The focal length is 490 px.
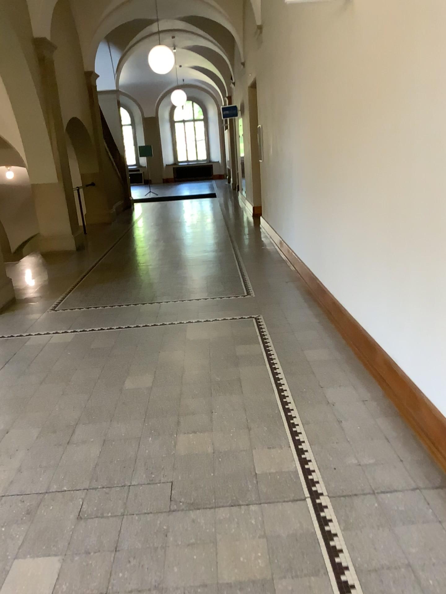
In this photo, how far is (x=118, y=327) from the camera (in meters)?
4.46

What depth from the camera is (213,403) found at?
9.90 feet

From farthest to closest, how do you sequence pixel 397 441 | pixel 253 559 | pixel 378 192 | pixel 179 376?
pixel 179 376
pixel 378 192
pixel 397 441
pixel 253 559

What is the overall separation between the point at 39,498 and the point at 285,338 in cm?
223

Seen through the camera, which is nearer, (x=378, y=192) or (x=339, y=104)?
(x=378, y=192)

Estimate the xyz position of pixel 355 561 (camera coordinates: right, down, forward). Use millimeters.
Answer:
(490, 996, 1814)

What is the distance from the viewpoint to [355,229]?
340cm

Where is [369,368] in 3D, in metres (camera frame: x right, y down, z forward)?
(0.96, 0.51, 3.22)

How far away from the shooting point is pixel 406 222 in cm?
256

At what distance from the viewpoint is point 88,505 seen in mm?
2205

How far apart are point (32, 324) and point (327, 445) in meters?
3.24

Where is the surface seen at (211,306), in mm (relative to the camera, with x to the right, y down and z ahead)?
(-104, 155, 4832)

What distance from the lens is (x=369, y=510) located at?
2064 mm

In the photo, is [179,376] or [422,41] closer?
[422,41]

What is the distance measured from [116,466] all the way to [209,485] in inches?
19.8

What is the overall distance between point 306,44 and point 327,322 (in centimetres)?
246

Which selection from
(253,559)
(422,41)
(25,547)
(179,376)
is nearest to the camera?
(253,559)

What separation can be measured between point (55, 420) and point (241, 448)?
3.82 feet

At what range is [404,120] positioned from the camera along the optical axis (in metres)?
2.47

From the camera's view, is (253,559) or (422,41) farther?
(422,41)

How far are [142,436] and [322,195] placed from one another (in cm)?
254

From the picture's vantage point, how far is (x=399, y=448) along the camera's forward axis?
2469 millimetres

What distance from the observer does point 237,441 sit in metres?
2.63
